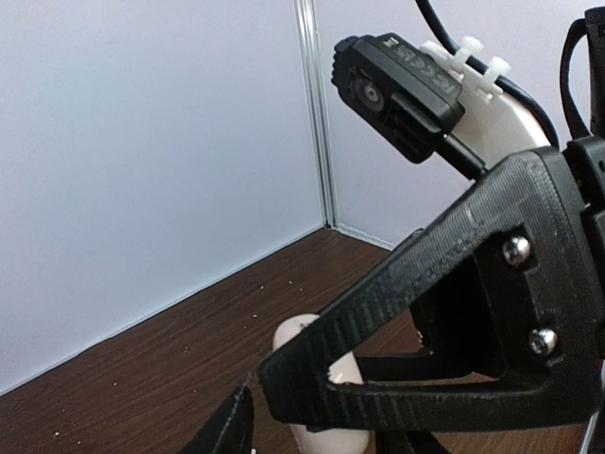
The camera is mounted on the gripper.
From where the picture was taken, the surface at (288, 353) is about 6.4 centimetres away.
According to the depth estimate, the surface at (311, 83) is 73.3 centimetres from the camera.
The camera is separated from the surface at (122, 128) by 49.0 centimetres.
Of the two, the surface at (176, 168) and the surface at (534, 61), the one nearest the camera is the surface at (534, 61).
